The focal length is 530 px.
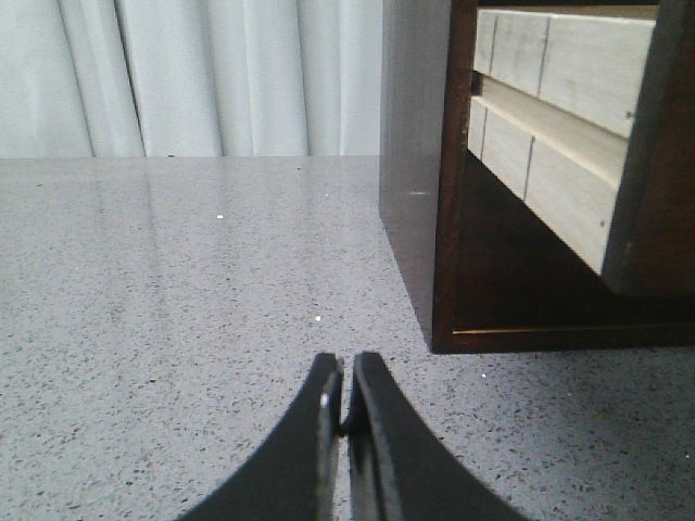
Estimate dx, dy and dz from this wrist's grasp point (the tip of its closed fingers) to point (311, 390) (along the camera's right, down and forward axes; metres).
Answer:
(-0.006, -0.007, -0.023)

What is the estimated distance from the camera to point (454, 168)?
261 mm

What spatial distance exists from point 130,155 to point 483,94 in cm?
63.5

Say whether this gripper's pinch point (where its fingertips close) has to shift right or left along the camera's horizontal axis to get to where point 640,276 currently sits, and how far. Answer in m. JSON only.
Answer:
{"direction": "right", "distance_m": 0.069}

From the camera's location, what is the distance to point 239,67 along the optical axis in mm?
724

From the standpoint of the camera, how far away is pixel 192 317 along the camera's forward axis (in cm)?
34.1

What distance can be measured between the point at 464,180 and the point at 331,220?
0.843ft

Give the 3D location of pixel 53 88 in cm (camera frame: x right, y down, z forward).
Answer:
(-39.0, -19.9, 71.7)

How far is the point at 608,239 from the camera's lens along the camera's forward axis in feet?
0.437

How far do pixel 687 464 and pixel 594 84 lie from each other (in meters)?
0.177

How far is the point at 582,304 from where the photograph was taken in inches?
11.56

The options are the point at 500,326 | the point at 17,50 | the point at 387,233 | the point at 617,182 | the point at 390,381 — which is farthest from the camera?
the point at 17,50

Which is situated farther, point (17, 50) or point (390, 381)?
point (17, 50)

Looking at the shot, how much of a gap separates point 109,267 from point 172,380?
168mm

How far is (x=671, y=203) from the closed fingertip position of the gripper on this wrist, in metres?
0.083

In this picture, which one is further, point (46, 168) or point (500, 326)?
point (46, 168)

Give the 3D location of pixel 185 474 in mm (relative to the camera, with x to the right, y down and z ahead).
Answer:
(-67, 97, 222)

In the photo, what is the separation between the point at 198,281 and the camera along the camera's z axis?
0.388 m

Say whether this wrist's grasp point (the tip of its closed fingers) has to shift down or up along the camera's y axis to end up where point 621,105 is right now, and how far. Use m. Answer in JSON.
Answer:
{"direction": "up", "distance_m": 0.064}

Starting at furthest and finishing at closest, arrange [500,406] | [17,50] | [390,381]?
[17,50] → [500,406] → [390,381]

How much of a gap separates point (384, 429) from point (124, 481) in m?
0.181

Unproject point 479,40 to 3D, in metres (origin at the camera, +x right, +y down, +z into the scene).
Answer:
(0.057, -0.087, 0.236)

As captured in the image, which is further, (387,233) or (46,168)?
(46,168)

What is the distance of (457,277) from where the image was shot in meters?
0.283

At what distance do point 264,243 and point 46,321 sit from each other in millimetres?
174

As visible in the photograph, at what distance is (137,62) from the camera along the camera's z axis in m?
0.706

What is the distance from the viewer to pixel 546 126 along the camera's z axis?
0.562ft
